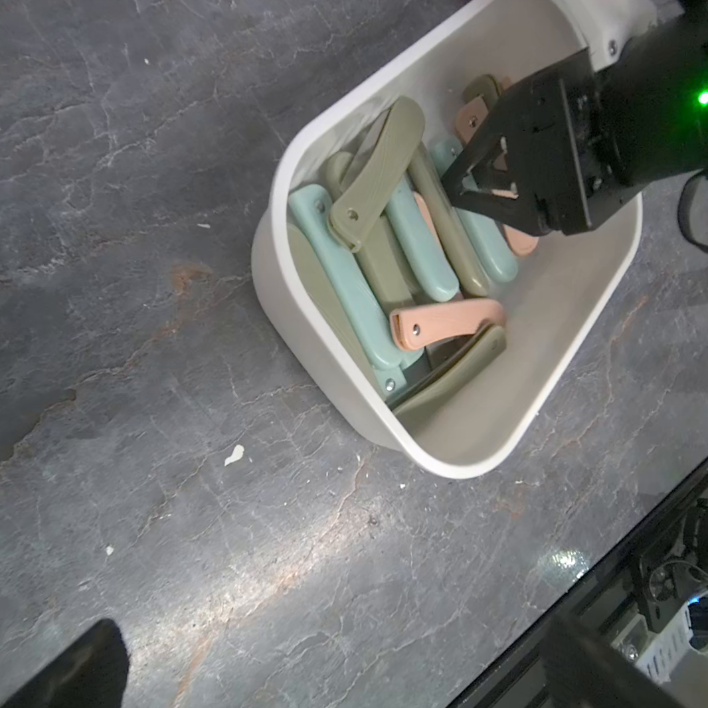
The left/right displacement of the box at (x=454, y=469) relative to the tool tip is 5.4 centimetres to the right.
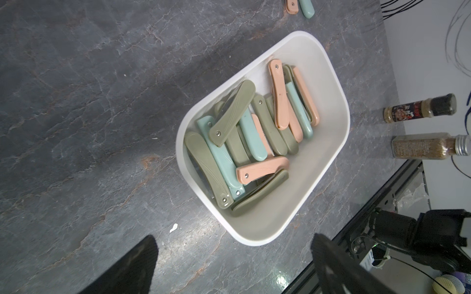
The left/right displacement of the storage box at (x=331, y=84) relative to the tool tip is 14.7 centimetres to the right.
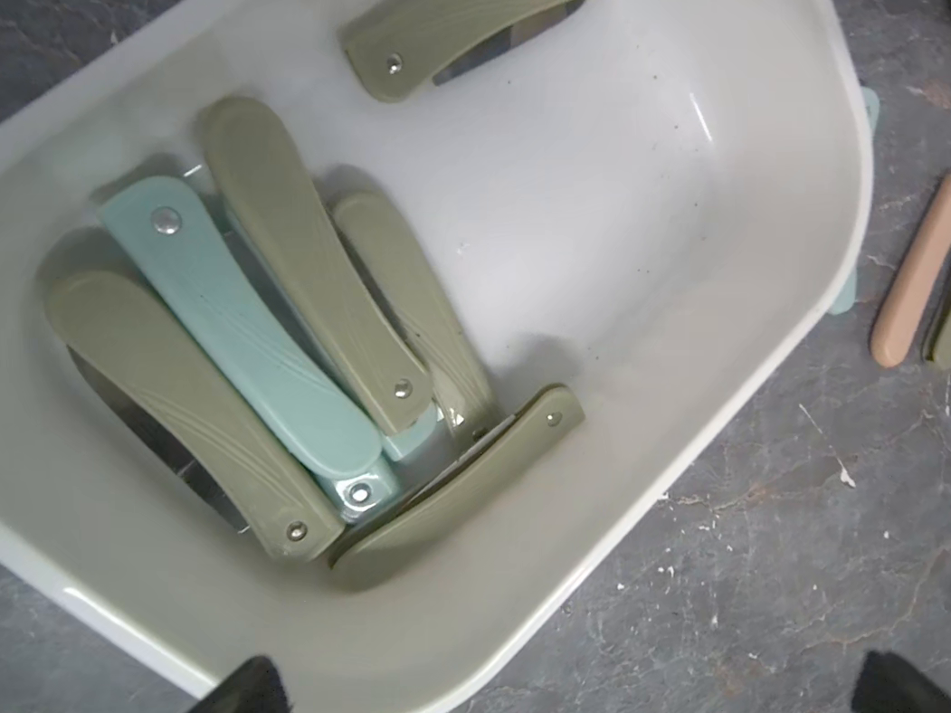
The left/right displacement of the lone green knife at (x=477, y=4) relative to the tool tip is 2.8 centimetres to the left.
